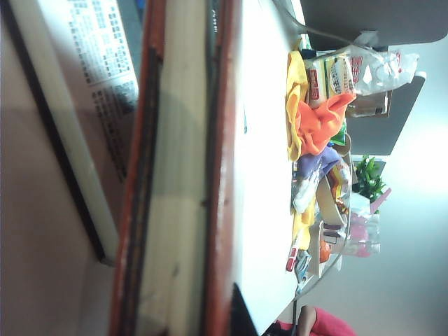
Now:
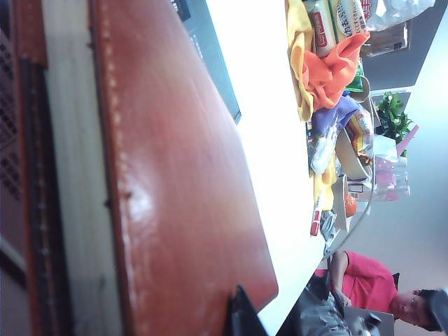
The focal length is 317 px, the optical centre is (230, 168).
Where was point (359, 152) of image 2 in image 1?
[337, 199]
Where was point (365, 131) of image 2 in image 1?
[343, 181]
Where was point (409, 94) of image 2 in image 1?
[384, 163]
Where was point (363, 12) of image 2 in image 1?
[352, 77]
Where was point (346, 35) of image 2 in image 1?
[336, 93]
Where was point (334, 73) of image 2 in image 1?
[323, 123]
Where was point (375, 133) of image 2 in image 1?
[352, 189]
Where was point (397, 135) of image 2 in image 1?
[371, 195]
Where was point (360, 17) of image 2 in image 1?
[350, 80]
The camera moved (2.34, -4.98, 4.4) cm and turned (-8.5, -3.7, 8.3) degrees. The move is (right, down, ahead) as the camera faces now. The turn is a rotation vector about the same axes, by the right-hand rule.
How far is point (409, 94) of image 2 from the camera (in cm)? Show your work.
In image 1: (384, 163)
Lens distortion: small
With the camera's turn undone = (384, 163) rotated by (8.5, 3.7, -8.3) degrees = (407, 90)
Shift in y = 90 − 94 = -4 px, too small to triangulate
Depth ≈ 217.2 cm
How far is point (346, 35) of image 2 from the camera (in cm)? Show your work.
In image 1: (336, 93)
Lens distortion: small
With the camera's turn undone = (336, 93) rotated by (8.5, 3.7, -8.3) degrees = (349, 21)
Shift in y = 21 − 35 = -14 px
Pixels from centre = 21 − 168 = -147 px
Depth = (focal length × move down − pixels from centre × move ahead) ÷ shift = (317 × (-4.98) − (-147) × 4.4) ÷ (-14) = (-1578.66 − (-646.8)) ÷ (-14) = -931.86 ÷ (-14) = 66.6 cm
